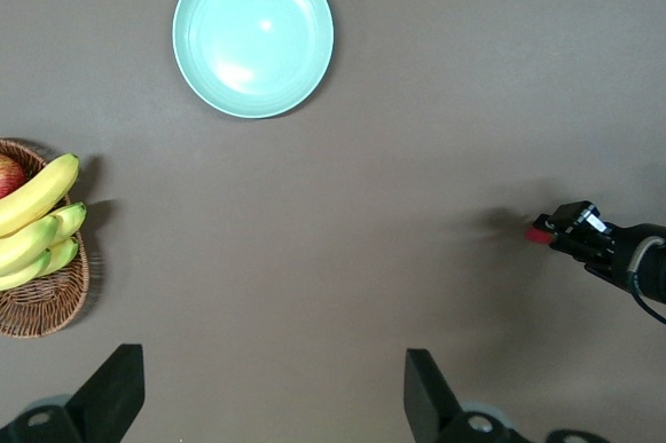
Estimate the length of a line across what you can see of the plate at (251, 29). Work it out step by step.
Real size ≈ 19.7 cm
Edges: (173, 33), (333, 33)
Apparent size = 333 - 173 = 160 px
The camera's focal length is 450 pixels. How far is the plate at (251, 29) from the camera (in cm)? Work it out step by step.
Depth = focal length · real size / apparent size = 450 · 19.7 / 160 = 55.4 cm
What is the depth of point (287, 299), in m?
0.63
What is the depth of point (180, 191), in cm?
60.3
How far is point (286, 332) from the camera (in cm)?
63.5
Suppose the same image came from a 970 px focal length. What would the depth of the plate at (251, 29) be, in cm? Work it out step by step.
Depth = focal length · real size / apparent size = 970 · 19.7 / 160 = 119.4 cm
